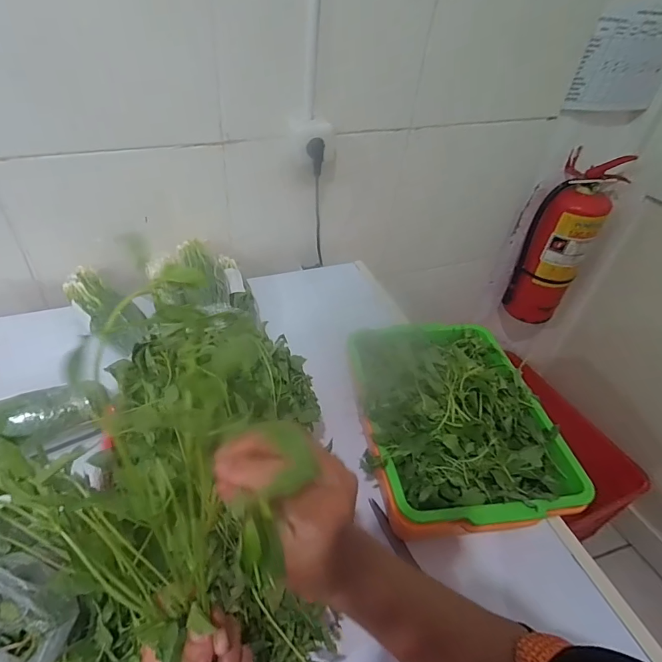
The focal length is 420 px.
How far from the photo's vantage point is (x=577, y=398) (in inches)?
65.74

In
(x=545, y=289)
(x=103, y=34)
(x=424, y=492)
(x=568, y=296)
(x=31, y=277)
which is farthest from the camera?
(x=568, y=296)

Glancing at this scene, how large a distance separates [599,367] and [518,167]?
2.758 feet

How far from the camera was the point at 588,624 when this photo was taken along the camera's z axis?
1.707ft

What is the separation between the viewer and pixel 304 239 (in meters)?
0.946

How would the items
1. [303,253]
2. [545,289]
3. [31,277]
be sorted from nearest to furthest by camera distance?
[31,277] → [303,253] → [545,289]

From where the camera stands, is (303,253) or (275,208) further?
(303,253)

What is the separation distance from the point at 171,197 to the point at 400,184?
51.1 centimetres

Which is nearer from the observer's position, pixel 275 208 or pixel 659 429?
pixel 275 208

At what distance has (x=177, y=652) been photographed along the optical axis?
262mm

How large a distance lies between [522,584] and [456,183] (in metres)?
0.861

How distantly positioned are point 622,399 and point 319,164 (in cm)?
137.6

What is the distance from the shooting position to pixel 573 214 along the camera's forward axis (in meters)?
1.109

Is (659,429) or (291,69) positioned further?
(659,429)

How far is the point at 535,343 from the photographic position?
1.703m

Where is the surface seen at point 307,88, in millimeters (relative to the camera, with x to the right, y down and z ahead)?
(-43, -436, 725)

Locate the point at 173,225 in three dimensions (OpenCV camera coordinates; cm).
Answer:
(-32.4, -21.9, 82.3)

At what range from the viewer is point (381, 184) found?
93.1 cm

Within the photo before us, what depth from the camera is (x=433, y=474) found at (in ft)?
1.695

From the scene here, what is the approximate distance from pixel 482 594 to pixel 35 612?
46.8cm

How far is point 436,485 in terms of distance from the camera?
50.9 cm

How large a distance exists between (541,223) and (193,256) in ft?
3.185

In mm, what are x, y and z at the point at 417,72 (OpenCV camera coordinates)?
(166, -511, 813)
